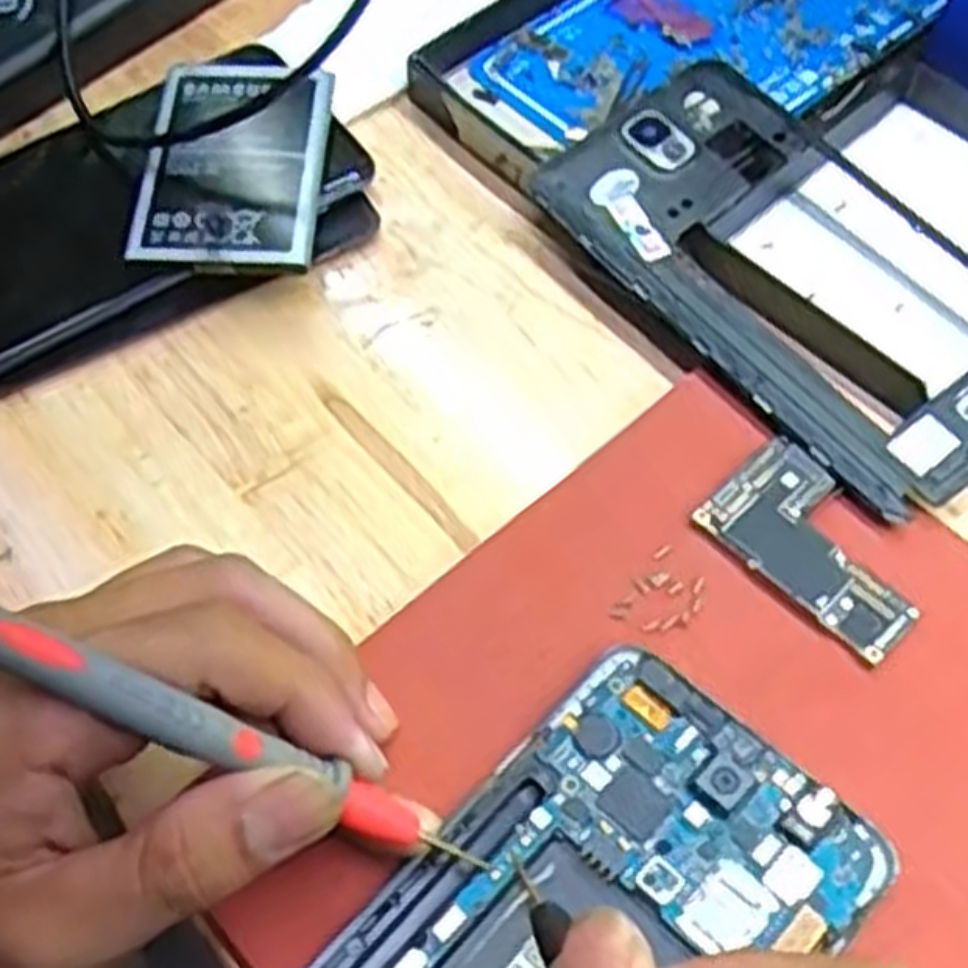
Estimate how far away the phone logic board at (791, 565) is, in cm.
30.4
